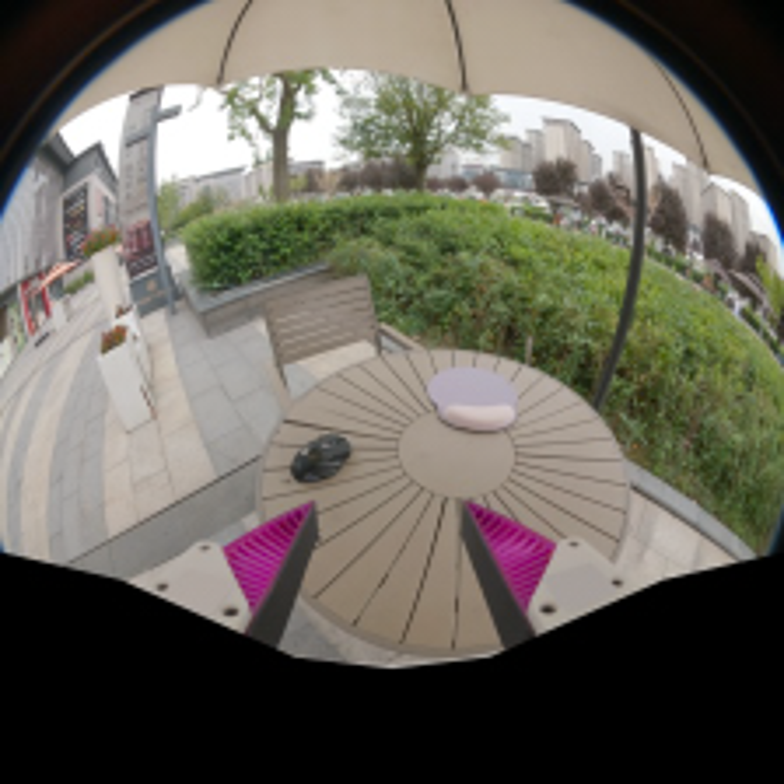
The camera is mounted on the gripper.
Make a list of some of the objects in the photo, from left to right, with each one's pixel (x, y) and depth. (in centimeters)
green hedge: [250, 243]; 285.3 cm
wooden chair: [337, 313]; 128.0 cm
purple mouse pad: [456, 386]; 78.4 cm

